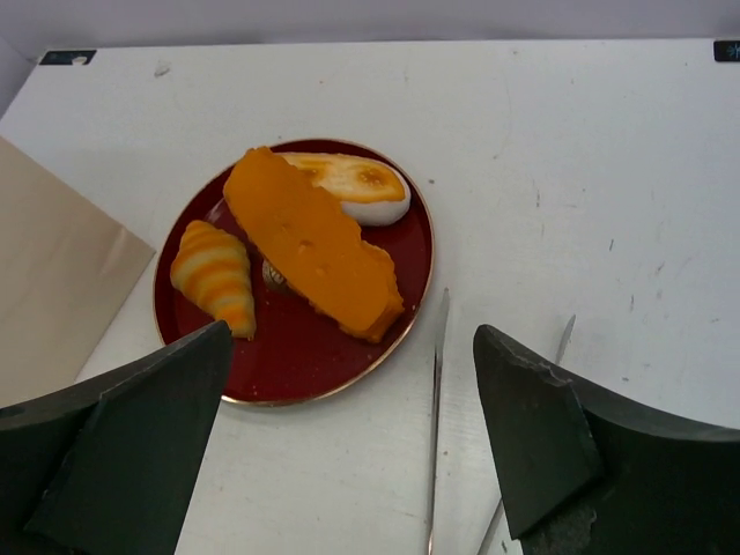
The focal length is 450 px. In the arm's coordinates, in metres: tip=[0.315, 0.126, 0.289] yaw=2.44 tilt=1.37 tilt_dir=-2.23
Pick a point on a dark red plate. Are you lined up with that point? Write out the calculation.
Dark red plate: at (298, 359)
Going straight down, the gripper lands at: (433, 445)
Gap right in the picture ≈ -0.124 m
Gap up in the picture ≈ 0.082 m
Picture right, in the arm's axes = (cos(yaw), sin(yaw)) = (cos(2.44), sin(2.44)) = (-0.764, 0.645)
Picture up, in the arm's axes = (-sin(yaw), cos(yaw)) = (-0.645, -0.764)
Move = gap right × picture right + gap up × picture up = -0.124 × (-0.764, 0.645) + 0.082 × (-0.645, -0.764) = (0.042, -0.143) m
New position = tip + move = (0.315, 0.126) + (0.042, -0.143) = (0.357, -0.017) m
Length of the move = √(0.042² + (-0.143)²) = 0.149 m
Lined up (within 0.02 m)? 0.149 ≥ 0.02, so no
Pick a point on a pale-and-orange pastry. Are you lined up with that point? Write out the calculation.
Pale-and-orange pastry: at (209, 271)
Going straight down, the gripper lands at: (433, 445)
Gap right in the picture ≈ -0.205 m
Gap up in the picture ≈ 0.162 m
Picture right, in the arm's axes = (cos(yaw), sin(yaw)) = (cos(2.44), sin(2.44)) = (-0.764, 0.645)
Picture up, in the arm's axes = (-sin(yaw), cos(yaw)) = (-0.645, -0.764)
Move = gap right × picture right + gap up × picture up = -0.205 × (-0.764, 0.645) + 0.162 × (-0.645, -0.764) = (0.052, -0.256) m
New position = tip + move = (0.315, 0.126) + (0.052, -0.256) = (0.367, -0.130) m
Length of the move = √(0.052² + (-0.256)²) = 0.261 m
Lined up (within 0.02 m)? 0.261 ≥ 0.02, so no
